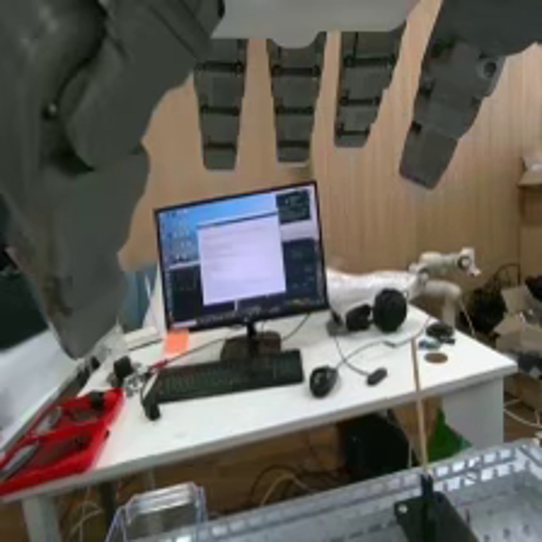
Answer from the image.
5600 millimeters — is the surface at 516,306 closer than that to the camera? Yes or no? yes
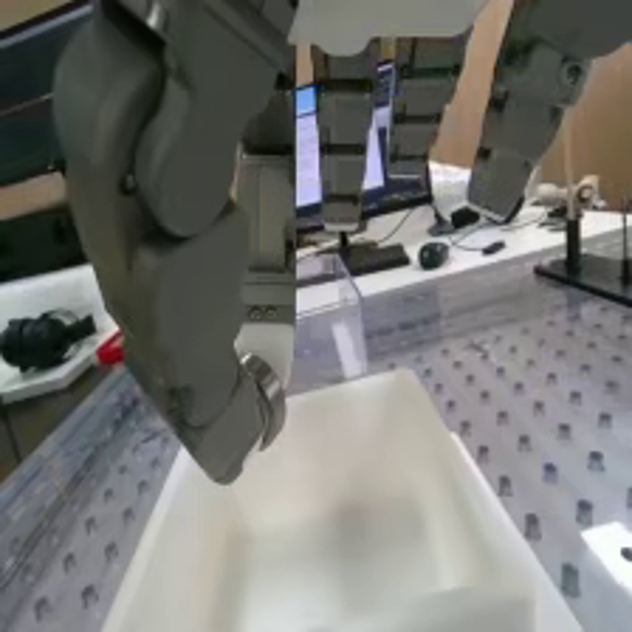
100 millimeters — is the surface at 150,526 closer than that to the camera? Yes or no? no
